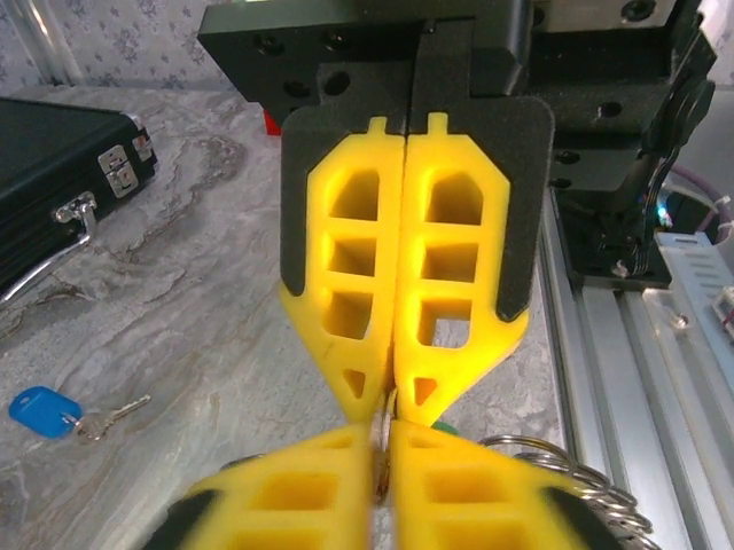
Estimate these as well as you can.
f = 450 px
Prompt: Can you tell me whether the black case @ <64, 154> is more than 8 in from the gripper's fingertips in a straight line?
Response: yes

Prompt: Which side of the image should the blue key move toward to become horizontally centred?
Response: right

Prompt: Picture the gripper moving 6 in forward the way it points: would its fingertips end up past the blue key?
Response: yes

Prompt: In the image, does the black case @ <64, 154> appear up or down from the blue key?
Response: up

